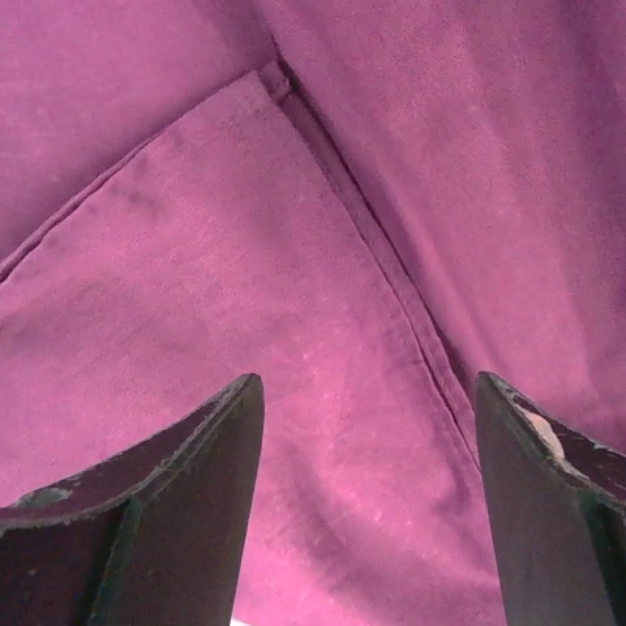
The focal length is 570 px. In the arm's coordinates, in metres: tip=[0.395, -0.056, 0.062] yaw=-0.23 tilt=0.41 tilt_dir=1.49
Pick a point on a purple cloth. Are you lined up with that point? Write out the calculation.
Purple cloth: at (539, 253)
Going straight down, the gripper lands at: (376, 302)
Offset right in the picture ≈ 0.052 m
Offset up in the picture ≈ 0.018 m
Picture right, in the arm's axes = (cos(yaw), sin(yaw)) = (cos(-0.23), sin(-0.23)) = (0.974, -0.228)
Picture up, in the arm's axes = (-sin(yaw), cos(yaw)) = (0.228, 0.974)
Move = offset right × picture right + offset up × picture up = 0.052 × (0.974, -0.228) + 0.018 × (0.228, 0.974) = (0.055, 0.006) m
Target = tip + move = (0.395, -0.056) + (0.055, 0.006) = (0.450, -0.050) m
Distance to move = √(0.055² + 0.006²) = 0.055 m
Lined up (within 0.02 m)? 0.055 ≥ 0.02, so no
